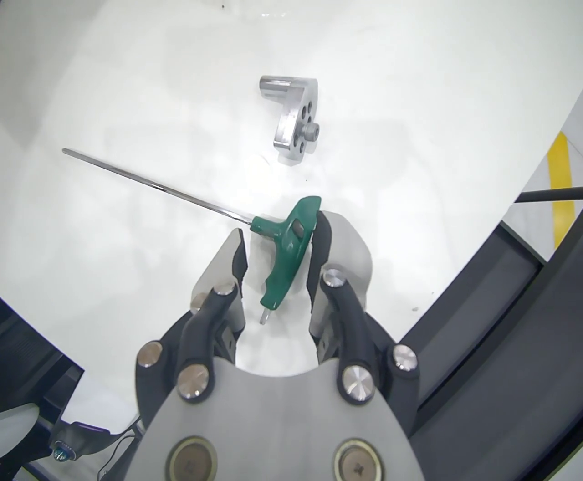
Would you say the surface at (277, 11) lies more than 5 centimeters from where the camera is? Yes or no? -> Yes.
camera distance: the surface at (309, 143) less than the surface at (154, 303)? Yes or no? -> Yes.
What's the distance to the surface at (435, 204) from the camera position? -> 13.1 centimeters.
